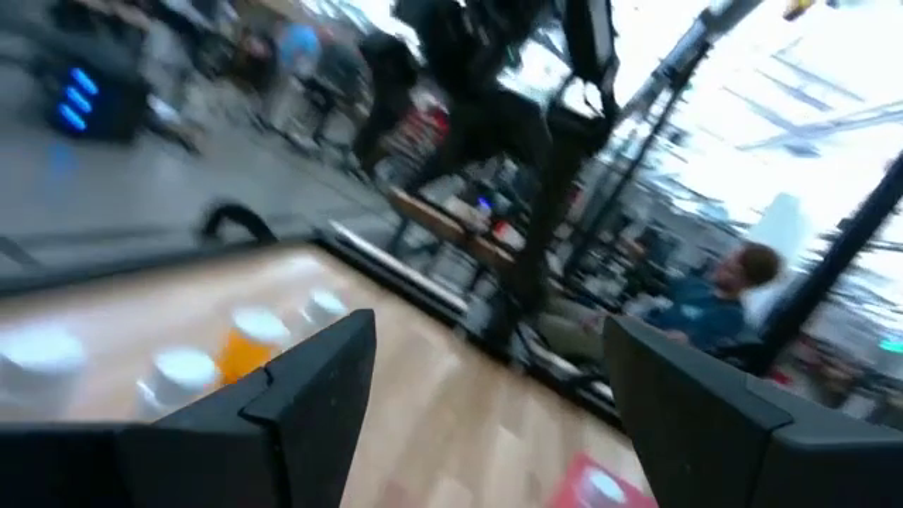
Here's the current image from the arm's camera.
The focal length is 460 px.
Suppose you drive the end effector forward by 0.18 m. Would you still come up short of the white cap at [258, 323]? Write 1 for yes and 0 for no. 1
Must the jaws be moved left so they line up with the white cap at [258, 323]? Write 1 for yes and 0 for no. 1
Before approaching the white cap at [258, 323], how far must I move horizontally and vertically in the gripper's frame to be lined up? 0.173 m left; 0.125 m down
